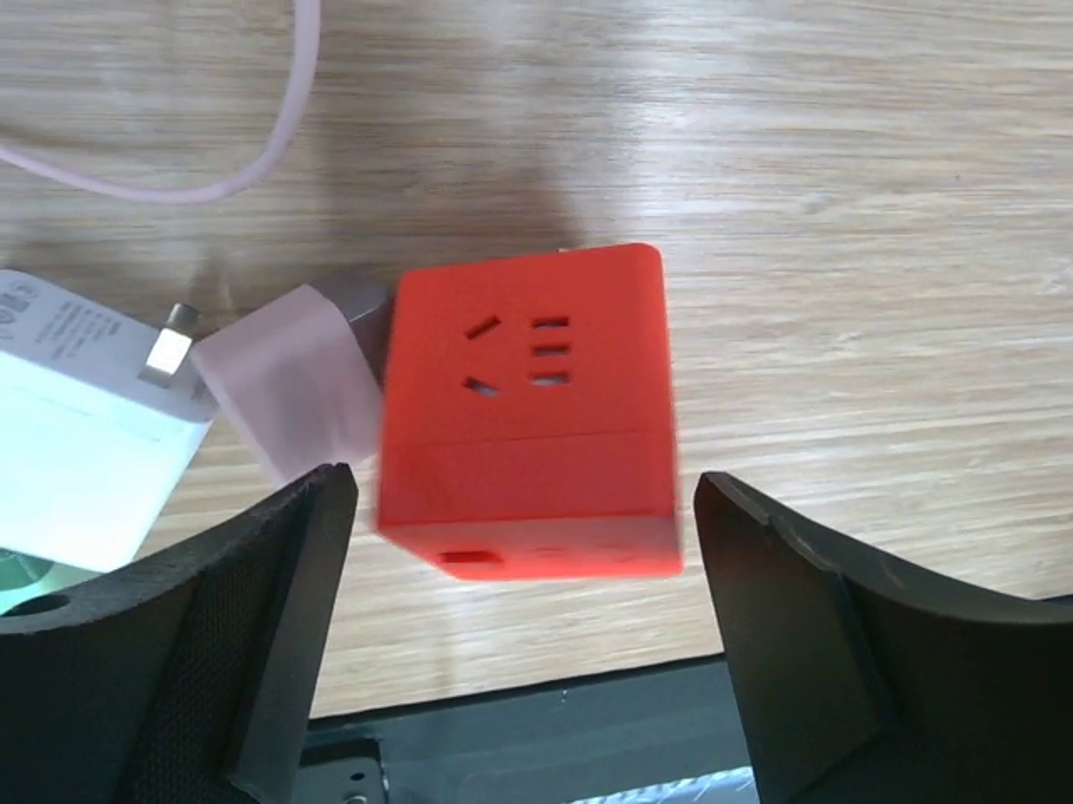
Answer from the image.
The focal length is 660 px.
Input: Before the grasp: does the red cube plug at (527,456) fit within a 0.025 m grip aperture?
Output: nope
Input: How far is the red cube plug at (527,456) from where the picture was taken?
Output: Maybe 127 mm.
